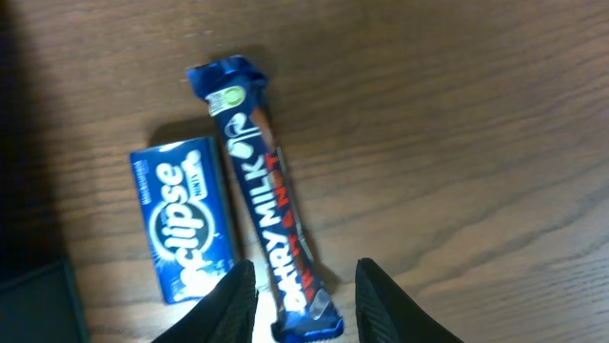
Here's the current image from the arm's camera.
The left/right gap between the gripper fingers and the blue Eclipse box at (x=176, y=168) measures six centimetres left.
The scene depth at the blue Eclipse box is fifteen centimetres.
